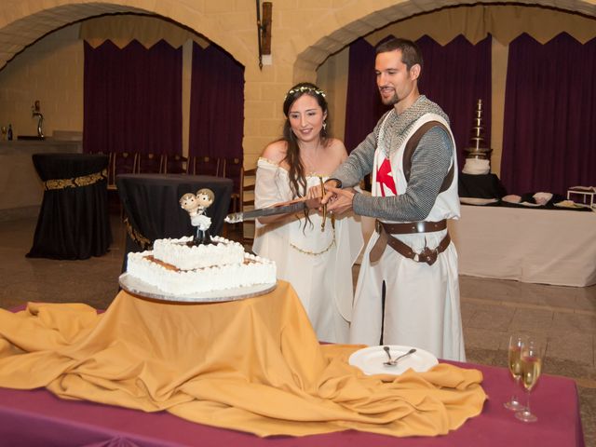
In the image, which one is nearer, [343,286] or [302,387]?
[302,387]

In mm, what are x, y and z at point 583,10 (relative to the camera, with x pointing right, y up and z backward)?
(2651, 1977, -6188)

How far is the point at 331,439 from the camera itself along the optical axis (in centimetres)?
164

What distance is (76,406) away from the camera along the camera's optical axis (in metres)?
1.79

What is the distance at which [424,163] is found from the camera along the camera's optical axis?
2279 mm

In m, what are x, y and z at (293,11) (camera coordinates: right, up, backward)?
(-0.04, 2.18, -6.85)

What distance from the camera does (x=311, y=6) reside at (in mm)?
6773

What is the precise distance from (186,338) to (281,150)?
4.07 feet

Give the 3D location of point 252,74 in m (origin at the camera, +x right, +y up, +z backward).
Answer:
(-0.48, 1.59, -7.09)

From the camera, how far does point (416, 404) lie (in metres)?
1.74

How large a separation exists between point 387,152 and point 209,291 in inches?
39.5

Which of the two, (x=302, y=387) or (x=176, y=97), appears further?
(x=176, y=97)

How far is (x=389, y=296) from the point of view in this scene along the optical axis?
2.56 m

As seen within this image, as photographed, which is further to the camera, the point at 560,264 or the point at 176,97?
the point at 176,97

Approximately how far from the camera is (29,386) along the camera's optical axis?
1.87 metres

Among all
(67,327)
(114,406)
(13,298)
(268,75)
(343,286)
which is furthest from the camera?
(268,75)

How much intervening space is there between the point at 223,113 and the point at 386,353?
7.66m

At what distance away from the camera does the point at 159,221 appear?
153 inches

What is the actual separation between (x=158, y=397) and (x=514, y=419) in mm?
938

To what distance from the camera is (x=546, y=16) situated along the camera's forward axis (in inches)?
297

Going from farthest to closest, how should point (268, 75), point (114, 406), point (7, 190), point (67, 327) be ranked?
point (7, 190)
point (268, 75)
point (67, 327)
point (114, 406)

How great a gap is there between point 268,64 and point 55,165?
94.0 inches

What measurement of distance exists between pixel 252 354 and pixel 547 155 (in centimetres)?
682
